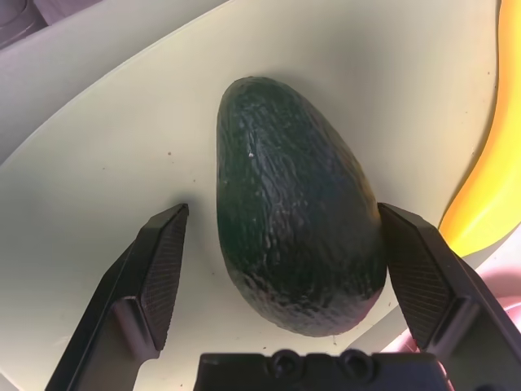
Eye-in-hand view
Query: With the avocado as the reference, is the curved yellow toy banana to its left or right in the image?
Result: right
Query: With the curved yellow toy banana as the destination, does the avocado travel closer to the camera or farther from the camera?
Result: farther
Query: In the robot's view, is the avocado wider than 12 cm?
Result: No.
